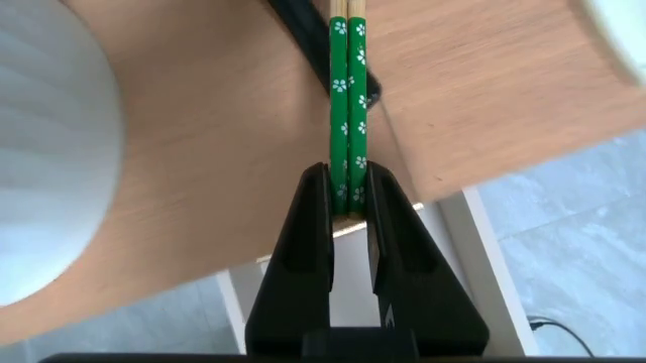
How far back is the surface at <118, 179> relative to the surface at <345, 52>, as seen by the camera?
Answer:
1.7 inches
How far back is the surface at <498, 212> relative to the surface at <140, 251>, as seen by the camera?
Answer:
27.4 inches
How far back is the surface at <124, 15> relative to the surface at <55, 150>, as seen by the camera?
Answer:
2.0 inches
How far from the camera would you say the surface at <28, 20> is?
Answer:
4.9 inches
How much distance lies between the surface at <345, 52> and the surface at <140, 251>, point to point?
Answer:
5.9 inches
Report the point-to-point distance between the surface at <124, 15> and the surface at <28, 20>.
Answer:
2.5 inches
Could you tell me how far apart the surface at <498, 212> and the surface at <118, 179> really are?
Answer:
35.8 inches
